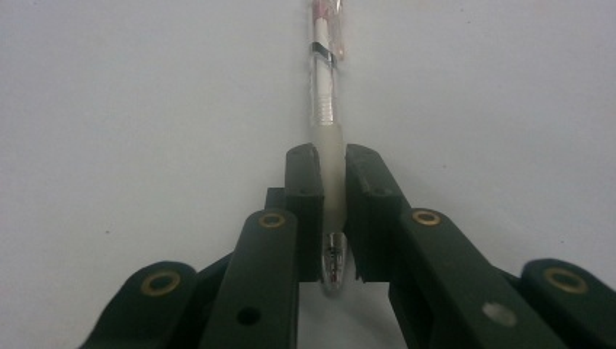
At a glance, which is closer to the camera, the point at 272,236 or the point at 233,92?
the point at 272,236

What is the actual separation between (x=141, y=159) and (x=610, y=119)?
7.38 inches

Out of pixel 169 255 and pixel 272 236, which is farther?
pixel 169 255

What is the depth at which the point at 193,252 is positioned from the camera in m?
0.10

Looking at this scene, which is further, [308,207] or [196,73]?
[196,73]

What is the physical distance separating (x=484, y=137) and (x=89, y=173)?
5.94 inches

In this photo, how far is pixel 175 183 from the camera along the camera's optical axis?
11.4cm

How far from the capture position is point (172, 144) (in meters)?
0.12

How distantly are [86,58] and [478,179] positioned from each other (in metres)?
0.17

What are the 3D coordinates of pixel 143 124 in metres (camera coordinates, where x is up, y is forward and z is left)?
(0.020, 0.125, 0.065)

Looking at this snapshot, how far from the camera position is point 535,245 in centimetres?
10.6

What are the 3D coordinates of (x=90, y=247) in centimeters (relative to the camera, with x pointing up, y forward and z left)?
(-2.4, 10.3, 7.1)

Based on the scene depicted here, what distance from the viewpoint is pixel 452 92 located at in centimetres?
13.4

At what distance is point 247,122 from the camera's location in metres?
0.13

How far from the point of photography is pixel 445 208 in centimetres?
11.1

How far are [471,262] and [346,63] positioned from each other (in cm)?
10.4

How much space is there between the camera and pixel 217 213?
0.11 m

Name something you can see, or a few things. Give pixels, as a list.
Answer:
- clear pen (324, 87)
